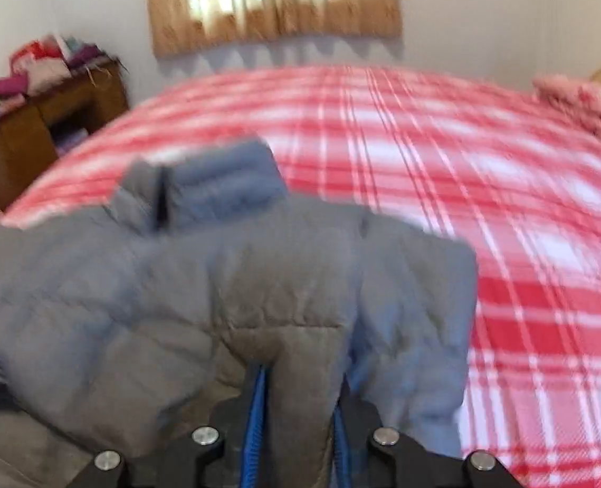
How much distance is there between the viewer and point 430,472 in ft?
0.182

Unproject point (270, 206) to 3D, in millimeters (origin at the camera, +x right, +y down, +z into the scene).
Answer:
(-27, -35, 294)

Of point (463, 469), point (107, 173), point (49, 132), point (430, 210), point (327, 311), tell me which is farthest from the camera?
point (49, 132)

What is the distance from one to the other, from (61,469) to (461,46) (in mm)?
2305

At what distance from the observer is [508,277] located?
0.223m

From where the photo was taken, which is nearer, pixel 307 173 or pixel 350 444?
pixel 350 444

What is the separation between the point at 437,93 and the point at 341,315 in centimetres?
79.3

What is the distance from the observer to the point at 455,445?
0.408ft

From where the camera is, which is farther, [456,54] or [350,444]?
[456,54]

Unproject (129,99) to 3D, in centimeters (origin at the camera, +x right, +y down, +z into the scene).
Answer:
(-126.9, -115.0, 202.2)

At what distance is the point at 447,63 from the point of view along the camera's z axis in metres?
1.648

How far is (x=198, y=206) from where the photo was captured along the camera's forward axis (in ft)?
0.953

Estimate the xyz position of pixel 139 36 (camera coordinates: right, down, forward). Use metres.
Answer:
(-1.082, -1.506, 1.692)

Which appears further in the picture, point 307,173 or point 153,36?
point 153,36

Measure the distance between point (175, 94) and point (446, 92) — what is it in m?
0.821

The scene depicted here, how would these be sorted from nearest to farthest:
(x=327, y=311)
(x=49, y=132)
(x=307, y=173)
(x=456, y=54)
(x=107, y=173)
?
(x=327, y=311) → (x=307, y=173) → (x=107, y=173) → (x=49, y=132) → (x=456, y=54)

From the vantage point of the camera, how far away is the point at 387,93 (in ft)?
2.257

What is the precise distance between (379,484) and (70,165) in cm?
73.7

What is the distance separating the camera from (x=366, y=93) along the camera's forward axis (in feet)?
2.244

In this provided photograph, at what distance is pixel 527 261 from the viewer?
0.771 feet

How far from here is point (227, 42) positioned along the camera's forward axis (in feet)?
5.616

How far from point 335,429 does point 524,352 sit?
163 millimetres

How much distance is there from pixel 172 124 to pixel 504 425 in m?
0.711
